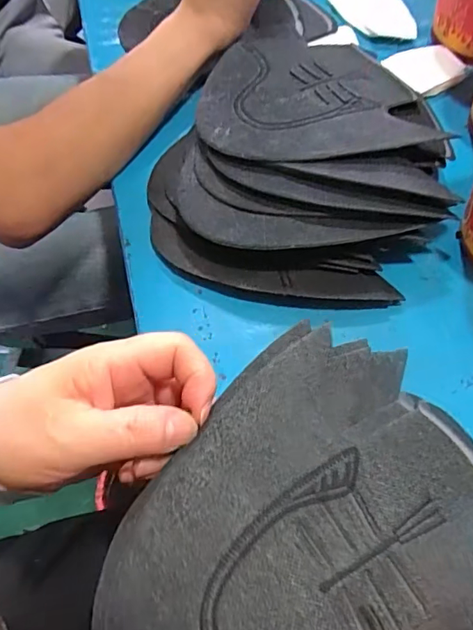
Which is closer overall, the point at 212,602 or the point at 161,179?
the point at 212,602

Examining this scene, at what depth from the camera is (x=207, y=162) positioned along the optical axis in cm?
37.5

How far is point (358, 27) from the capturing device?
0.517m

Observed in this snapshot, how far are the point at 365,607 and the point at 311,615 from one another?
23 mm

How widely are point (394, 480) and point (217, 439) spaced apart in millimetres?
83

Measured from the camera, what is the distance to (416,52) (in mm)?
494

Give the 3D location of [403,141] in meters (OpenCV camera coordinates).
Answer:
(0.120, -0.121, 0.349)

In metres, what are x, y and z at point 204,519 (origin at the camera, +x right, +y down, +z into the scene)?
(-0.014, 0.091, 0.204)

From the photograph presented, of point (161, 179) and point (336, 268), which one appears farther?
point (161, 179)

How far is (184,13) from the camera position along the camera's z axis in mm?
447

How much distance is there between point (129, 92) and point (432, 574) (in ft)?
1.302

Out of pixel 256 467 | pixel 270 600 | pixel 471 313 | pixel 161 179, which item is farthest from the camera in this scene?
pixel 161 179

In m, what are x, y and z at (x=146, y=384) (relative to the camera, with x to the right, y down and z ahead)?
(-0.044, 0.035, 0.237)

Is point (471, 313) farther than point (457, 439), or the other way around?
point (471, 313)

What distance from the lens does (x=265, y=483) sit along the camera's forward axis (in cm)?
20.9

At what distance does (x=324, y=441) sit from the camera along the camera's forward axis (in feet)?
0.709

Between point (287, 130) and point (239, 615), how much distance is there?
12.46 inches

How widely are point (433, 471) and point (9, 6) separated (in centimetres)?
106.9

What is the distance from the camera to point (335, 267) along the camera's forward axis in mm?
347

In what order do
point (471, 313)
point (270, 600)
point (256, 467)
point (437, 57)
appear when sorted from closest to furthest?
point (270, 600), point (256, 467), point (471, 313), point (437, 57)

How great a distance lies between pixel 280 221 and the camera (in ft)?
1.117

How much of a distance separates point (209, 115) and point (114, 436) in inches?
10.86

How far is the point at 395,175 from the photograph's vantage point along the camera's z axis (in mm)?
339
